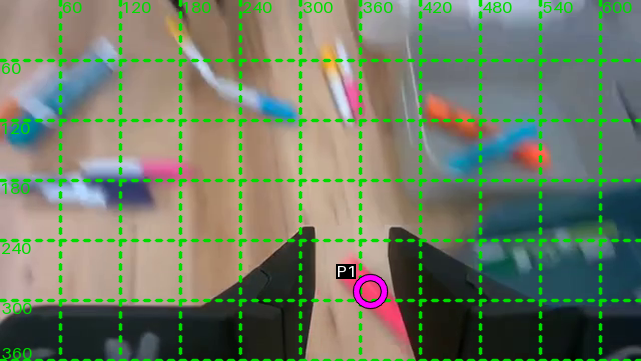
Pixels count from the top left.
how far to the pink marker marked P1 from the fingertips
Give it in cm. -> 14.6 cm.
